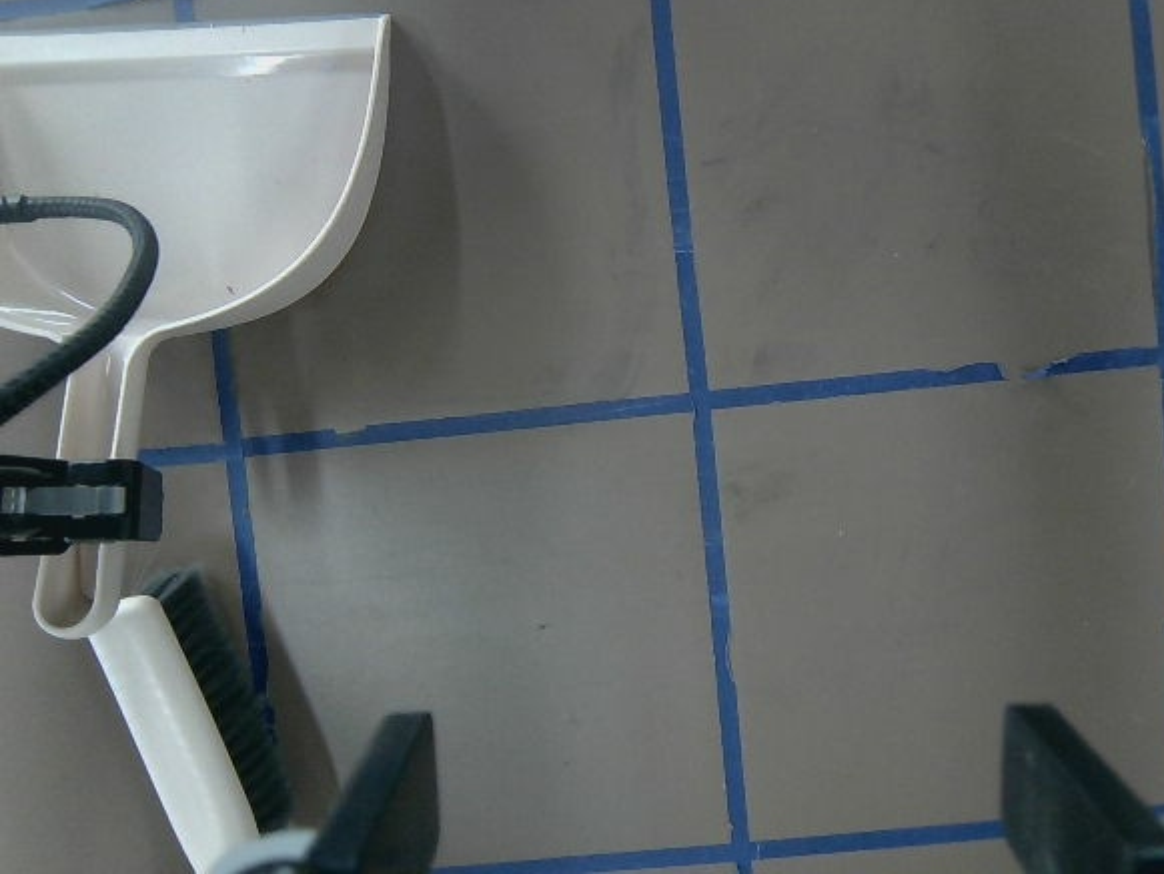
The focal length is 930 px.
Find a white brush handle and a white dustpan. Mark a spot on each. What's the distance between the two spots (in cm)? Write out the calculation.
White brush handle: pixel (141, 654), depth ≈ 43.0 cm
White dustpan: pixel (237, 133), depth ≈ 46.7 cm
Difference in the image plane ≈ 25.5 cm
Depth difference = 46.7 - 43.0 = 3.7 cm
Distance = √(difference in the image plane² + depth difference²) = √(25.5² + 3.7²) = 25.8 cm
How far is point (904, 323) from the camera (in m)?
0.468
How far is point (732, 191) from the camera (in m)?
0.466
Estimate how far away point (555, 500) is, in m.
0.478
